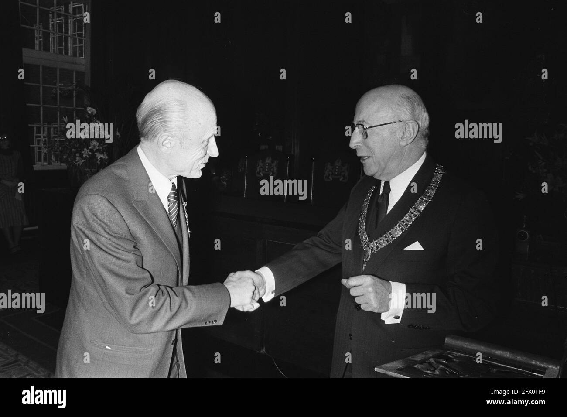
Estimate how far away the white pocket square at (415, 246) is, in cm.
155.8
